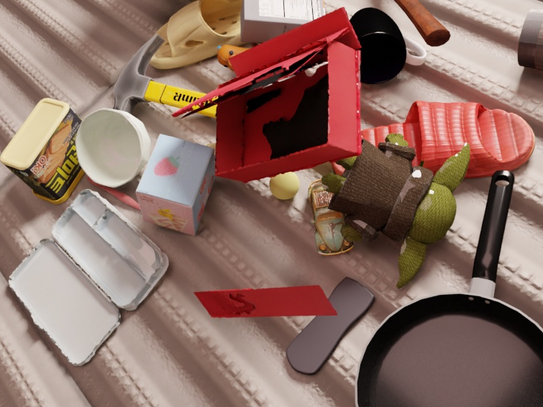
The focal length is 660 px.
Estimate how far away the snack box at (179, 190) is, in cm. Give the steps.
Edge pixels: (190, 141), (161, 226)
True size ~ 12.0 cm
Size in pixels = sqrt((190 - 161)**2 + (226 - 141)**2) = 90 px
Distance from the camera = focal length * true size / size in pixels = 660 * 12.0 / 90 = 88.0 cm
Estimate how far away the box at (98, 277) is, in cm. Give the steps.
Edge pixels: (134, 224), (39, 328)
True size ~ 19.5 cm
Size in pixels = sqrt((134 - 39)**2 + (328 - 224)**2) = 141 px
Distance from the camera = focal length * true size / size in pixels = 660 * 19.5 / 141 = 91.3 cm
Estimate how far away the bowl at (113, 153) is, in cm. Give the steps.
Edge pixels: (113, 109), (113, 188)
True size ~ 11.9 cm
Size in pixels = 188 - 109 = 79 px
Distance from the camera = focal length * true size / size in pixels = 660 * 11.9 / 79 = 99.4 cm
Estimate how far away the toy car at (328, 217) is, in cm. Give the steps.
Edge pixels: (314, 181), (337, 254)
True size ~ 9.6 cm
Size in pixels = sqrt((337 - 314)**2 + (254 - 181)**2) = 77 px
Distance from the camera = focal length * true size / size in pixels = 660 * 9.6 / 77 = 82.3 cm
